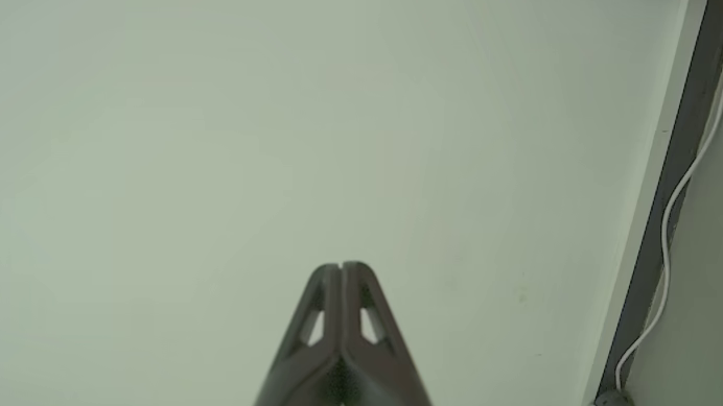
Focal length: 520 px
Camera-to-point at [422, 205] range? Report lengths in cm.

67.2 cm

Is the point at [433, 261] in front of the point at [158, 12], as seen from the camera? Answer yes or no.

No

What is the depth value of the point at [21, 288]? Report lengths in cm.

65.4 cm

Camera distance of the point at [259, 344]? Report lengths in cm.

73.5 cm

Distance, the point at [21, 288] to the point at [259, 344]? Report lengths in cm.

33.2 cm

